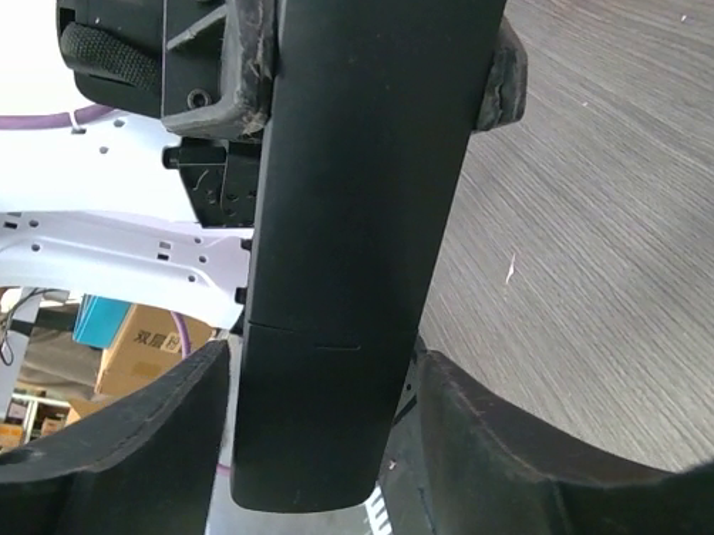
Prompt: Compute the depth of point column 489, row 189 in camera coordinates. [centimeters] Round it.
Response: around 46 cm

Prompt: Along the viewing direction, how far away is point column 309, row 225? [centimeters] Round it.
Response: around 11 cm

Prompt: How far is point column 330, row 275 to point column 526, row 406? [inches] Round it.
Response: around 11 in

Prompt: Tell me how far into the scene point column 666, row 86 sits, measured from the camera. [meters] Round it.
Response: around 0.35 m

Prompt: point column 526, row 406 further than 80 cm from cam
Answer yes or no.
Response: no

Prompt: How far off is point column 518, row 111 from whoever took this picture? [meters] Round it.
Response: around 0.10 m

